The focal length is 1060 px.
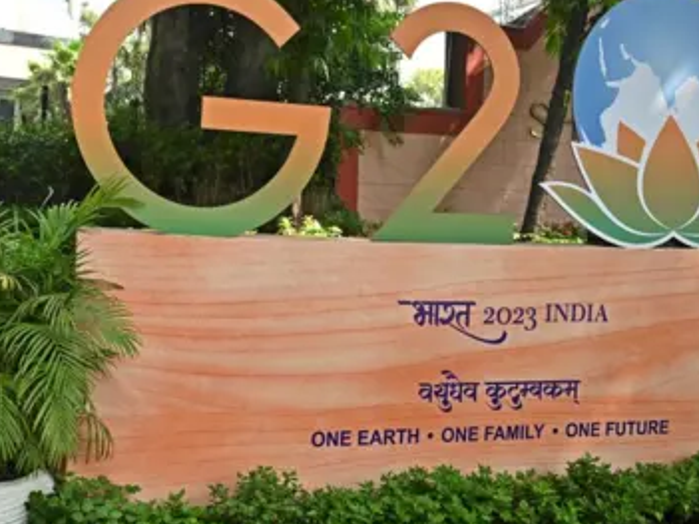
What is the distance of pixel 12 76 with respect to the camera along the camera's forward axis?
41.2 m

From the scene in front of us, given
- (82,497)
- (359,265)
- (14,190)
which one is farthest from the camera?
(14,190)

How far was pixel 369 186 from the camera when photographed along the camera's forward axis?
12.7 meters

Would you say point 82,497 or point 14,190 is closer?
point 82,497

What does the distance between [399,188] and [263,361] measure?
8.52 m

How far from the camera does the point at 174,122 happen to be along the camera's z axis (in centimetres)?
1125

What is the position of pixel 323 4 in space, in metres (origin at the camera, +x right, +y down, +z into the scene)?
(-0.26, -2.53, 10.40)

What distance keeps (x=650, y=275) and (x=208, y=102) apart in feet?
7.90

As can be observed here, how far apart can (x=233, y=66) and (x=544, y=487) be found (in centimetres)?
736

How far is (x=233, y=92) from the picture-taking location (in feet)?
35.8

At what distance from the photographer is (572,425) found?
17.1 feet

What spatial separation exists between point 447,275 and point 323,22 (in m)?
6.05

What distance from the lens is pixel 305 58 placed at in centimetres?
1045

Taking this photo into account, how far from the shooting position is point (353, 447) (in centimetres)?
475

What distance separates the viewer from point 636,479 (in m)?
4.92

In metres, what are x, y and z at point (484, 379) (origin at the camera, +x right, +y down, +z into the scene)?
(0.62, 0.54, 5.01)

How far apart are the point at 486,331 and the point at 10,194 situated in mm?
9600

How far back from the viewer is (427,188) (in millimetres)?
4917

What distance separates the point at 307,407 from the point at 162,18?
7.40 meters

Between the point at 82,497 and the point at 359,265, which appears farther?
the point at 359,265

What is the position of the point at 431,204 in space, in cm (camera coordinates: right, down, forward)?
(37, -27, 491)

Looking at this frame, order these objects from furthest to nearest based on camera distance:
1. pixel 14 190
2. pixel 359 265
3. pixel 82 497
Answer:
pixel 14 190
pixel 359 265
pixel 82 497
